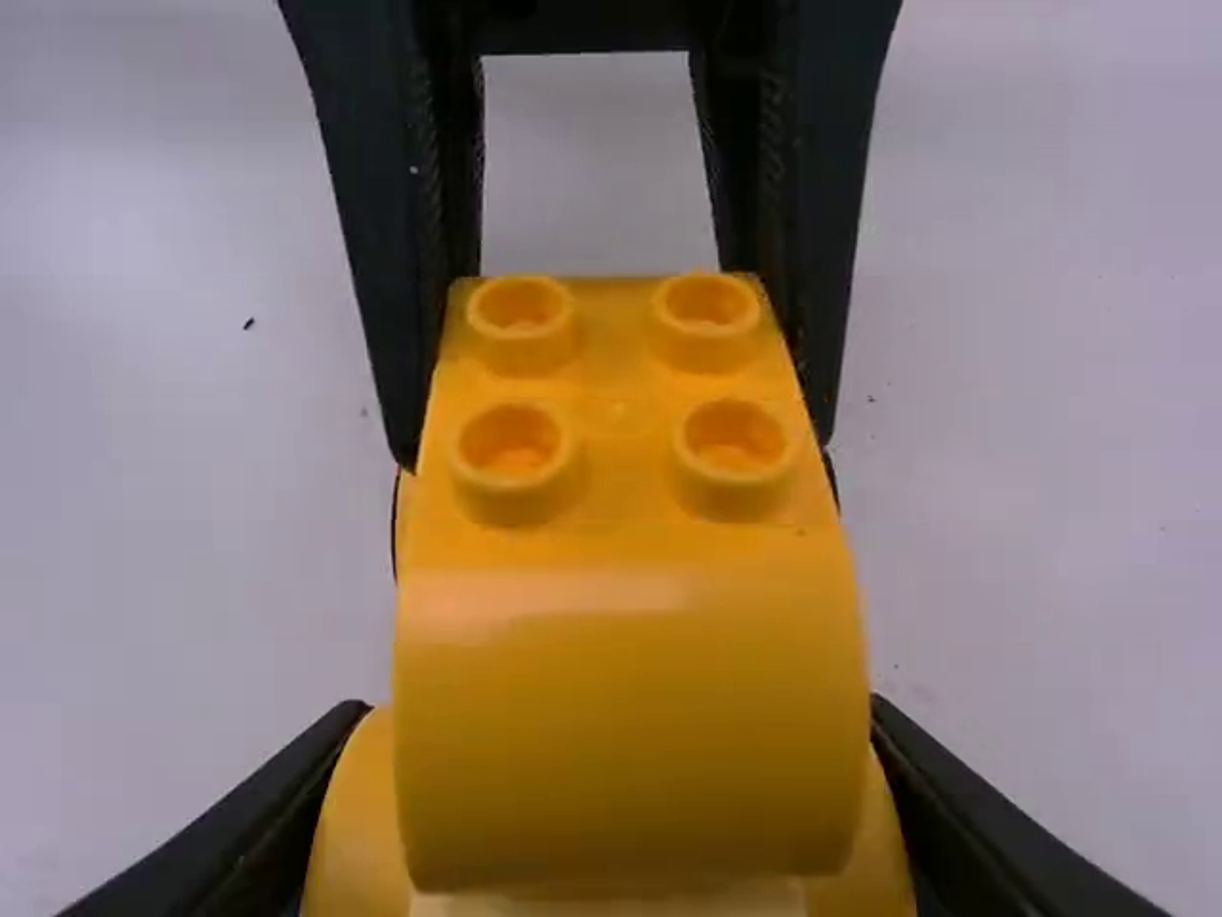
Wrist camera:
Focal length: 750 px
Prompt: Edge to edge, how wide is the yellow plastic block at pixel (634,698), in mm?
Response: Close to 33mm.

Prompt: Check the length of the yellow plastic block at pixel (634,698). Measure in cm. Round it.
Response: It comes to about 5cm.

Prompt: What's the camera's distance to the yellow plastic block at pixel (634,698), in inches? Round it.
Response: 2in, roughly.

